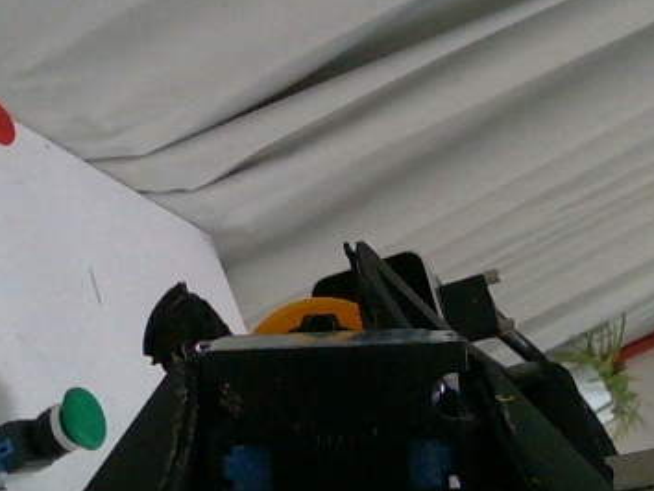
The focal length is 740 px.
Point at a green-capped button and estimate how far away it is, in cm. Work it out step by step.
Pixel: (84, 419)
Endpoints: (84, 390), (84, 447)
Span in pixels = 447 - 390 = 57 px
True span ≈ 3.4 cm
Depth = focal length · true span / span in pixels = 740 · 3.4 / 57 = 44.1 cm
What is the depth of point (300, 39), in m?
0.697
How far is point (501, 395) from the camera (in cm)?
8.8
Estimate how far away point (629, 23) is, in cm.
81.1
